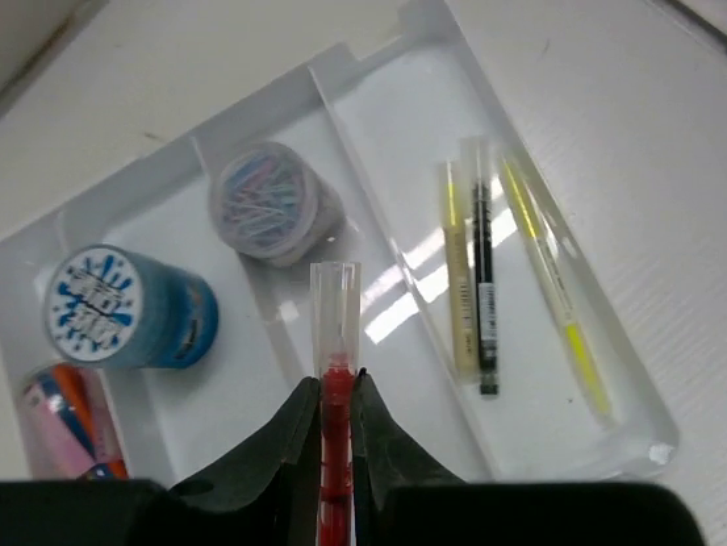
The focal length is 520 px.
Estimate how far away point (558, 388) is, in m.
0.264
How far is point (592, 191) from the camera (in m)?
0.271
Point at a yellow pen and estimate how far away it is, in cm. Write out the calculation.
Pixel: (519, 200)
Edges: (504, 157), (606, 416)
Apparent size = sqrt((606 - 504)^2 + (416 - 157)^2) = 278 px
True size: about 14.6 cm
Depth = focal length * true size / apparent size = 520 * 14.6 / 278 = 27.3 cm
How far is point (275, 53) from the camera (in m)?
0.341
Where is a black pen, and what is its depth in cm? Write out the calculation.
Pixel: (479, 151)
Edges: (477, 137), (494, 393)
Apparent size = sqrt((494 - 477)^2 + (393 - 137)^2) = 257 px
True size: about 14.2 cm
Depth = focal length * true size / apparent size = 520 * 14.2 / 257 = 28.7 cm
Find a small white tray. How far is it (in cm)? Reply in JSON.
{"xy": [376, 119], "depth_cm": 30.8}
